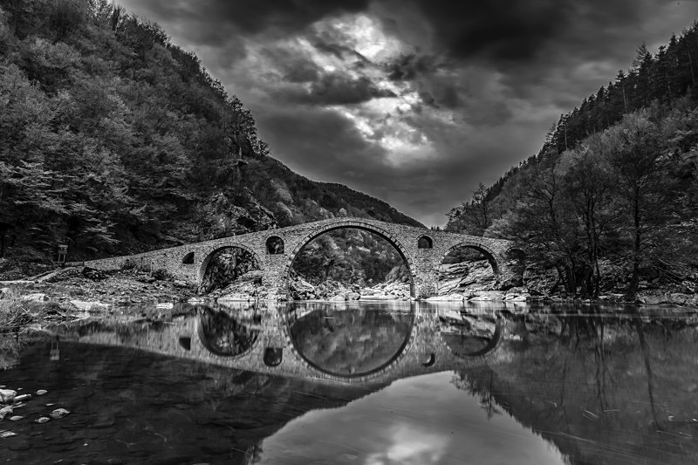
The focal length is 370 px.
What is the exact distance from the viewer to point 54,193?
23125 mm

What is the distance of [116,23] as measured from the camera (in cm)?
4953

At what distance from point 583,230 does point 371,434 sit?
25537mm

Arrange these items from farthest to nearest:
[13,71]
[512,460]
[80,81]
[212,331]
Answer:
1. [80,81]
2. [13,71]
3. [212,331]
4. [512,460]

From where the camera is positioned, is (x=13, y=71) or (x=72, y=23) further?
(x=72, y=23)

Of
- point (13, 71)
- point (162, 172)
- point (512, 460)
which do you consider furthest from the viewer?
point (162, 172)

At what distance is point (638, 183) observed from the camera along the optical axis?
64.5ft

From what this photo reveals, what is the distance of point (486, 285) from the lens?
1494 inches

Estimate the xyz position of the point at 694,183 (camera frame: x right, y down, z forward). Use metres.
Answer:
(17.77, -2.52, 19.14)

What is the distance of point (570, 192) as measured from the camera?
78.0ft

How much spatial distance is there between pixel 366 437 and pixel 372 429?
176 mm

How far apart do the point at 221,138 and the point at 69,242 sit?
24809 mm

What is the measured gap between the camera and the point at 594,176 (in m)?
22.5

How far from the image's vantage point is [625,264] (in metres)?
22.4

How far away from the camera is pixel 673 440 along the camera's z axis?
105 inches

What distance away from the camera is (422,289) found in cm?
3728

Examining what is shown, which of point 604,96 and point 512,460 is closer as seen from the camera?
point 512,460

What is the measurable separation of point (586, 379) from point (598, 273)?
68.6 ft

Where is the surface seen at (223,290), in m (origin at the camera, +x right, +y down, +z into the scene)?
(-12.17, 5.68, 36.12)

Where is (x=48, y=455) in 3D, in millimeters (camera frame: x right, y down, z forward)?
(-2018, 1500, 2496)

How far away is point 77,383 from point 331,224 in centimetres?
3286

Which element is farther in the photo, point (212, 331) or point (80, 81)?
point (80, 81)

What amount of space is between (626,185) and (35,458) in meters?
25.5
